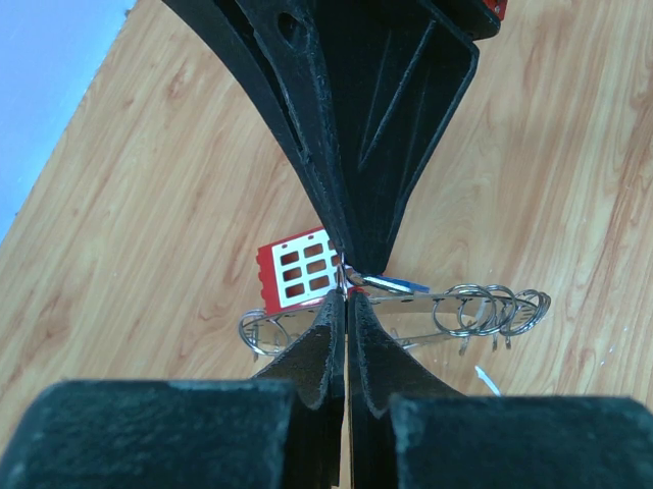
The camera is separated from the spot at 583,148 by 34 centimeters.
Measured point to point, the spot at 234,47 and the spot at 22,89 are 58 centimeters apart.
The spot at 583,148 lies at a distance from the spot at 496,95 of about 9 centimeters.
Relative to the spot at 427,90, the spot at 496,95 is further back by 24 centimeters.
